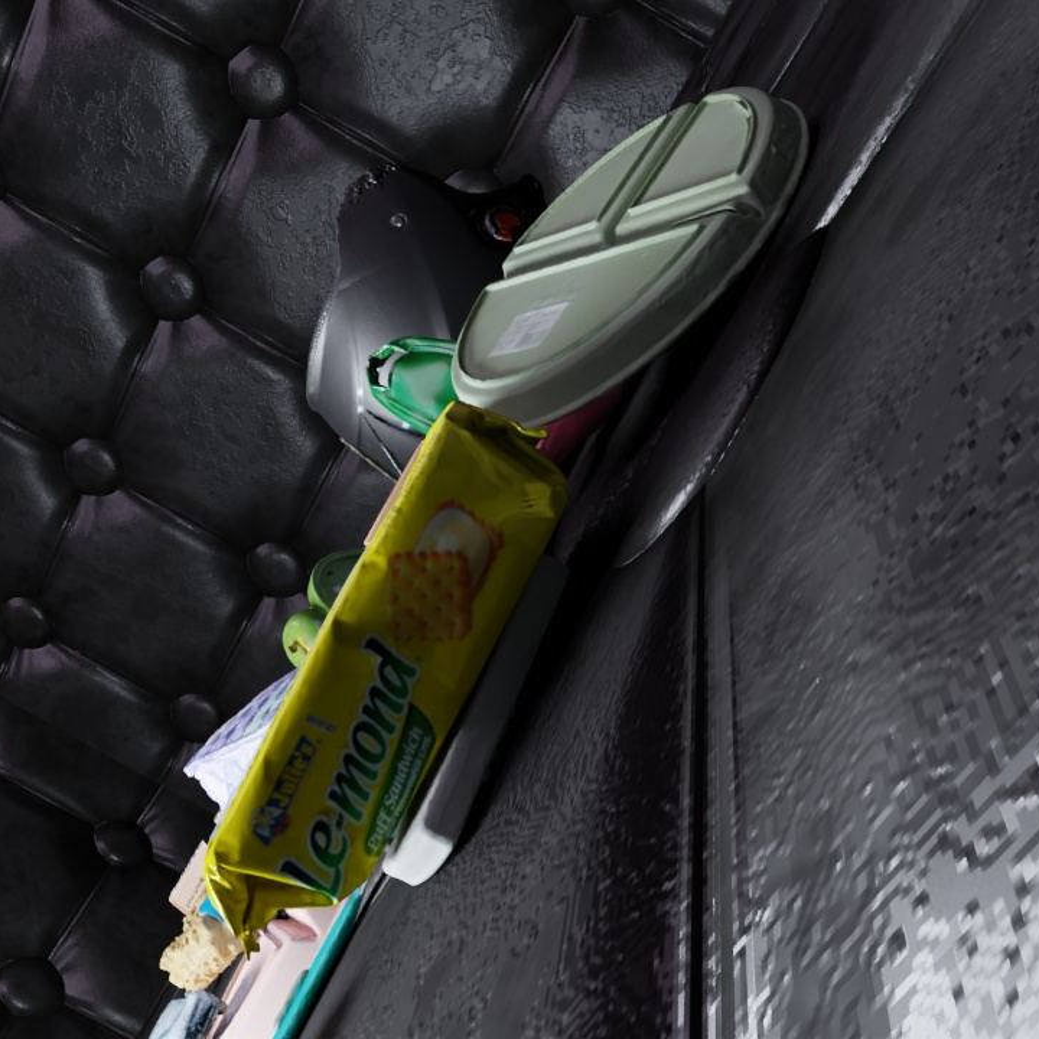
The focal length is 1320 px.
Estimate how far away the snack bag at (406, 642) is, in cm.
58.4
